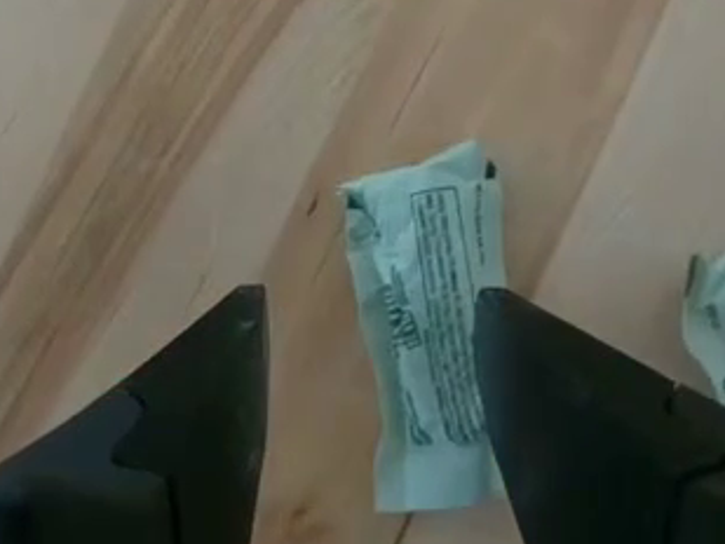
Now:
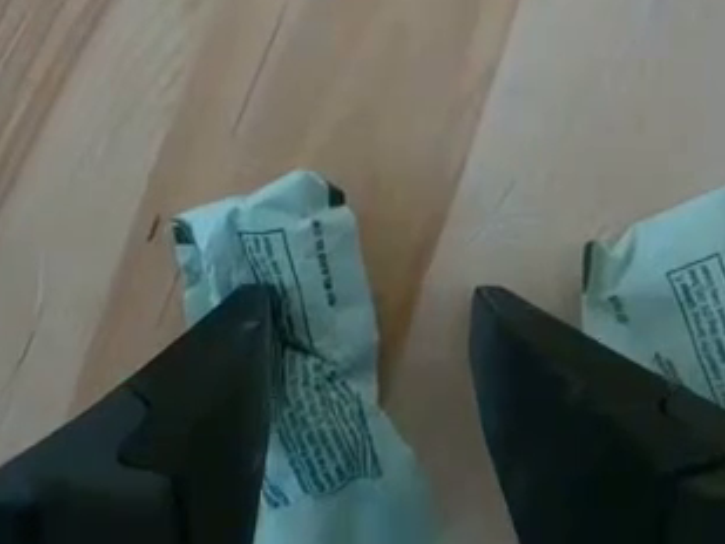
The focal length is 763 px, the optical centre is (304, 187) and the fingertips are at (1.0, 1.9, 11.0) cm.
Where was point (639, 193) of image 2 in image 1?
out of view
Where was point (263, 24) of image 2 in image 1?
[425, 39]
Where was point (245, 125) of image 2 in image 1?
[400, 126]
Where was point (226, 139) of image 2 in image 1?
[383, 136]
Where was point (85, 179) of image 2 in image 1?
[259, 157]
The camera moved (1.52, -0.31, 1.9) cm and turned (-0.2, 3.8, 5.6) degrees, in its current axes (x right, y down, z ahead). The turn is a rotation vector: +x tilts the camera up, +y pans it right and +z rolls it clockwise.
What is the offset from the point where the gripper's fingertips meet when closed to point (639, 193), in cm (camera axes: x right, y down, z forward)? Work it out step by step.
Same point in image 1: out of view, so can't triangulate
Depth ≈ 10.8 cm
Right of the camera = (x - centre x) * depth / focal length = (639 - 304) * 10.8 / 763 = 4.7 cm
Down from the camera = (y - centre y) * depth / focal length = (193 - 187) * 10.8 / 763 = 0.1 cm
Offset = (right, down, depth) - fingertips = (4.7, 0.1, 10.8) - (1.0, 1.9, 11.0) = (3.7, -1.8, -0.2) cm
Between the fingers? maybe
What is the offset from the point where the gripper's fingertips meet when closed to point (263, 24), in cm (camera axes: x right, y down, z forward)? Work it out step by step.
Same point in image 1: (425, 39)
Lens distortion: small
Corrected for the turn = (425, 39) rotated by (0.2, -3.8, -5.6) degrees = (359, 29)
Shift in x = 359 - 263 = 96 px
Pixels from centre = 359 - 304 = 55 px
Depth = (focal length * move right - pixels from centre * move ahead) / shift = (763 * 1.52 - 55 * 1.9) / 96 = (1159.76 - 104.5) / 96 = 1055.26 / 96 = 11.0 cm
Right of the camera = (x - centre x) * depth / focal length = (263 - 304) * 11.0 / 763 = -0.6 cm
Down from the camera = (y - centre y) * depth / focal length = (24 - 187) * 11.0 / 763 = -2.3 cm
Offset = (right, down, depth) - fingertips = (-0.6, -2.3, 11.0) - (1.0, 1.9, 11.0) = (-1.6, -4.2, 0.0) cm
Between the fingers? no
